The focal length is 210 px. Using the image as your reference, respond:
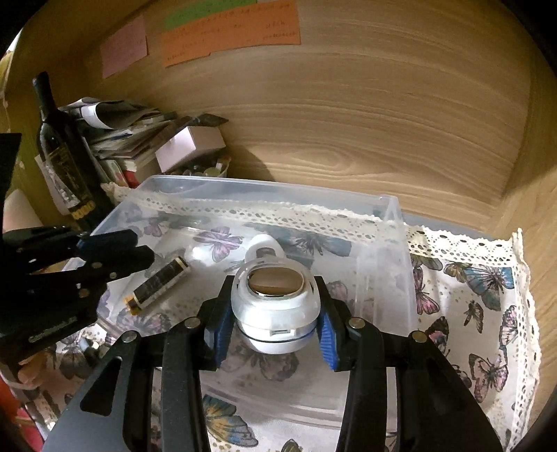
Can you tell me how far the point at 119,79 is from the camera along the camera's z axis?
244mm

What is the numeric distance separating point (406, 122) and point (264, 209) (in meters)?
0.203

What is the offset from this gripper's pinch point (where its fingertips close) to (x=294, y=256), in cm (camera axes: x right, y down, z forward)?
(2.0, -1.1, 8.4)

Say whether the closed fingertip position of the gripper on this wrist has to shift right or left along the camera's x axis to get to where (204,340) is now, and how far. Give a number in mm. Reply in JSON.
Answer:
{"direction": "left", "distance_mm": 27}

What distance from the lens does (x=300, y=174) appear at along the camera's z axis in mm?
295

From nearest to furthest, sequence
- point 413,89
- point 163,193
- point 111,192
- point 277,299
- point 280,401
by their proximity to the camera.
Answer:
1. point 277,299
2. point 280,401
3. point 413,89
4. point 163,193
5. point 111,192

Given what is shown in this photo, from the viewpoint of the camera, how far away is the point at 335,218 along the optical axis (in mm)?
235

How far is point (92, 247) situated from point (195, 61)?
26.6 centimetres

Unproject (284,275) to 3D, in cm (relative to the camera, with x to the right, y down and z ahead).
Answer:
(0.5, 2.1, 10.0)

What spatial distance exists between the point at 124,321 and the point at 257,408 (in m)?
0.149

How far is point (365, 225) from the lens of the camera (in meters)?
0.225

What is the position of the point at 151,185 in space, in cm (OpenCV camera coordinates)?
(-13.9, -5.2, 21.4)

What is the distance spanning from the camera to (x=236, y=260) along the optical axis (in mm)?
214

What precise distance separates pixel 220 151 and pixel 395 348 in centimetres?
29.8

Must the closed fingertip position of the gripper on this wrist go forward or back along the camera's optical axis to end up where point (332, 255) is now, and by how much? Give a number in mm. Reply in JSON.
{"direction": "forward", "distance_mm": 82}

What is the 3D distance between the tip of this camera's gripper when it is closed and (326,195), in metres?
0.090

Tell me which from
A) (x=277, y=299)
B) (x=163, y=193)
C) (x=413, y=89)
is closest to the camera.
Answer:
(x=277, y=299)

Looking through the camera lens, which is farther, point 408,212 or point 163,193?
point 408,212

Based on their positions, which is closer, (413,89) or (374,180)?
(413,89)

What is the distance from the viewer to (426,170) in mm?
219

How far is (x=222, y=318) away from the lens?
8.0 centimetres

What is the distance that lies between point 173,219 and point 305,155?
19.4 cm

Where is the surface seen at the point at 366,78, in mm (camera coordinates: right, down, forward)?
(103, -168, 176)

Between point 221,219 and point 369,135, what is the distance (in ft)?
0.686

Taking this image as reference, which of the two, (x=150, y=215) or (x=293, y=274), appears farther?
(x=150, y=215)

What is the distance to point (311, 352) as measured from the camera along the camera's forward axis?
0.469 ft

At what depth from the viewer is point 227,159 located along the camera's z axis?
28.4 cm
